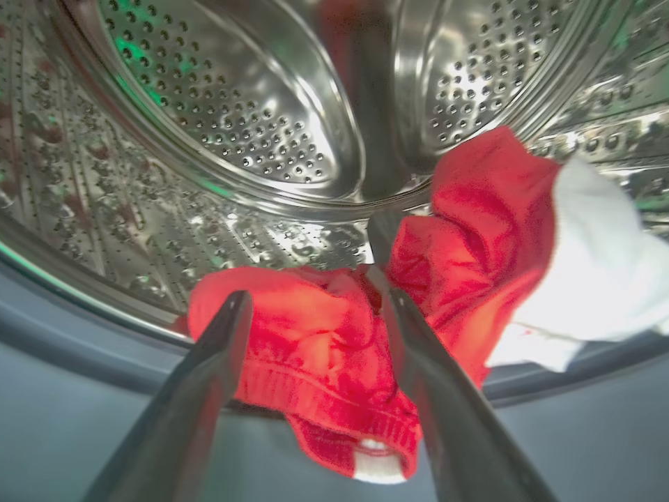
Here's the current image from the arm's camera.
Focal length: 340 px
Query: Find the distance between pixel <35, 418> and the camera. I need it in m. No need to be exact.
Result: 0.12 m.
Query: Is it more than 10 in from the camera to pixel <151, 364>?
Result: No.
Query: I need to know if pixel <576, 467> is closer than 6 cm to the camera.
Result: No.
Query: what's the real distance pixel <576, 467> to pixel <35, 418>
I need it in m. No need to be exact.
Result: 0.21 m.
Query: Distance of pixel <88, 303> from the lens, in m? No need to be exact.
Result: 0.16 m.
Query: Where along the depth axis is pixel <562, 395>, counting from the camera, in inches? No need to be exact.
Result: 6 in.
